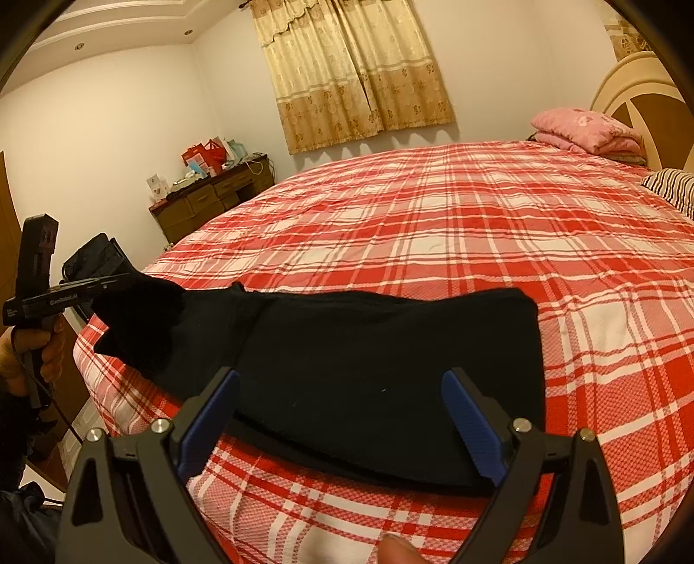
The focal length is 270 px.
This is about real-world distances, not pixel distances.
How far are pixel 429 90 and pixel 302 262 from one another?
7.015 feet

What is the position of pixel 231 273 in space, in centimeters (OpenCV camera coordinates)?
(-18.8, -4.0, 44.3)

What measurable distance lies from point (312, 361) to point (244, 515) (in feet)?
0.431

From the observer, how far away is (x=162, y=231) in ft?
6.696

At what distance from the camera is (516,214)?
1.074ft

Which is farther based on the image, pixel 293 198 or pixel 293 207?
pixel 293 198

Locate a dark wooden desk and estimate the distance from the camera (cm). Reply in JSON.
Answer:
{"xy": [213, 195], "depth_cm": 194.9}

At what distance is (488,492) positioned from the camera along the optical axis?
0.093 m

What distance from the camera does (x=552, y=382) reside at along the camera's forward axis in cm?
12.4

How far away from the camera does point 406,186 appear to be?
571mm

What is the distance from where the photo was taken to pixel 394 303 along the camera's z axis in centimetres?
22.4

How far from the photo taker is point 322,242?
425 millimetres

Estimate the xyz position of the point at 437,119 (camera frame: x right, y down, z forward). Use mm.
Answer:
(810, -1437, 1707)

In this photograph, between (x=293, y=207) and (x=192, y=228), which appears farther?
(x=192, y=228)

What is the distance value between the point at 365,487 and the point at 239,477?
0.318 feet

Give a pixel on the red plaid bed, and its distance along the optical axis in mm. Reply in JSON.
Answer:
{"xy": [455, 226], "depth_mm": 342}

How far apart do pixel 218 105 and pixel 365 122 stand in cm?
182.6

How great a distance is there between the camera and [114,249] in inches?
61.61

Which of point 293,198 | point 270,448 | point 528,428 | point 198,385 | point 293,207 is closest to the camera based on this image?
point 528,428
